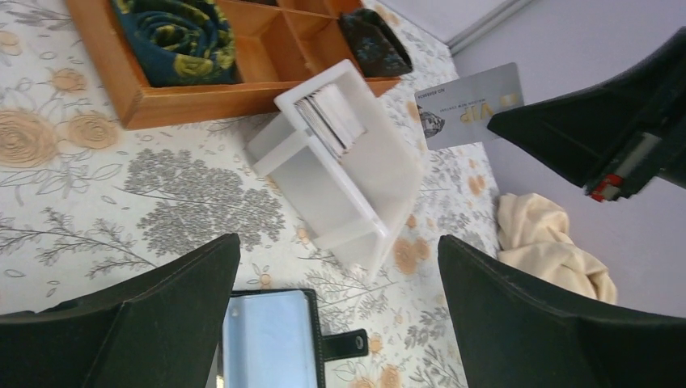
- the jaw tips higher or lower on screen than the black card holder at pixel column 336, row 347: Higher
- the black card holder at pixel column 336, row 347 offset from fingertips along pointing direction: 13 millimeters
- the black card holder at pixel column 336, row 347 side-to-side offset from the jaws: Left 5 millimeters
